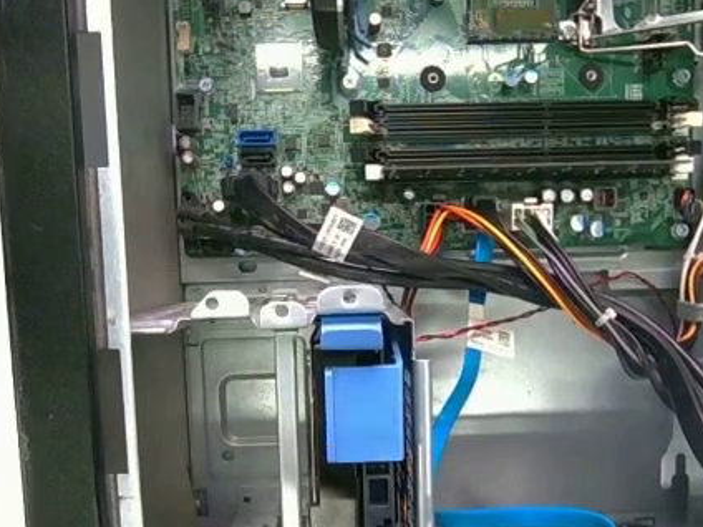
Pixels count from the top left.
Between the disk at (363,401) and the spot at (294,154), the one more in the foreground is the disk at (363,401).
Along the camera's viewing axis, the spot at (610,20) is 31 cm out.
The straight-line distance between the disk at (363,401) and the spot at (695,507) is 24 cm.
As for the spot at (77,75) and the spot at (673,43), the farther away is the spot at (673,43).
